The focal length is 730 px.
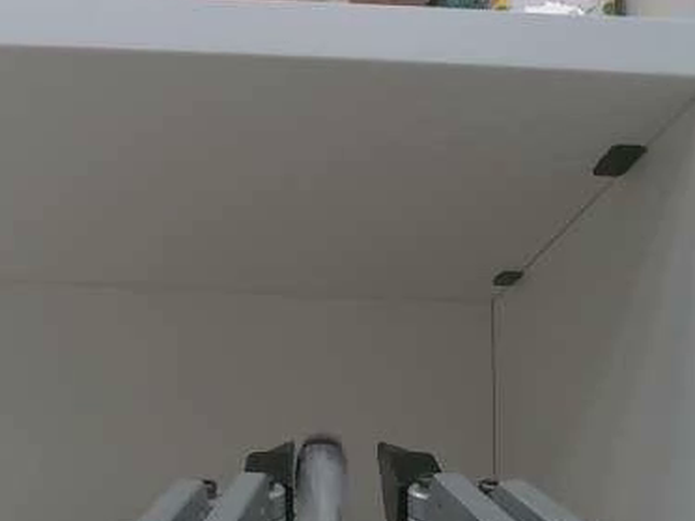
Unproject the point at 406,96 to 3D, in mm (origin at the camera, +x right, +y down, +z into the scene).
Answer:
(17, -47, 216)

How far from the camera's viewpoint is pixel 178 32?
0.644 ft

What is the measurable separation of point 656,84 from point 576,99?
0.02 m

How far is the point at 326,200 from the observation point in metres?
0.29

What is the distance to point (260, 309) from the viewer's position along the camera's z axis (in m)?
0.42

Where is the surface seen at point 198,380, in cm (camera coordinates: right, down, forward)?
(-8.4, 6.7, 40.4)

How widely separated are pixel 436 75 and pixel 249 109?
0.188 feet

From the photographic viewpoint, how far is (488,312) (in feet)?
1.40

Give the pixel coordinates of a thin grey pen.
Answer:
(316, 497)

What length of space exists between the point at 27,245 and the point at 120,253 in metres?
0.05

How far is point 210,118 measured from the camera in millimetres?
231

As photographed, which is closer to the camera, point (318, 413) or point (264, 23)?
point (264, 23)

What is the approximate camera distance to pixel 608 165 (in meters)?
0.25

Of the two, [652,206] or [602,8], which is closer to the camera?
[652,206]

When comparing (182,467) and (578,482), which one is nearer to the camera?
(578,482)

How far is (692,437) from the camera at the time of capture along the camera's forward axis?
20.0 centimetres

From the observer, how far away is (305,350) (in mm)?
413

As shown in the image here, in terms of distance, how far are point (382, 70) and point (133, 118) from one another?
0.271 feet
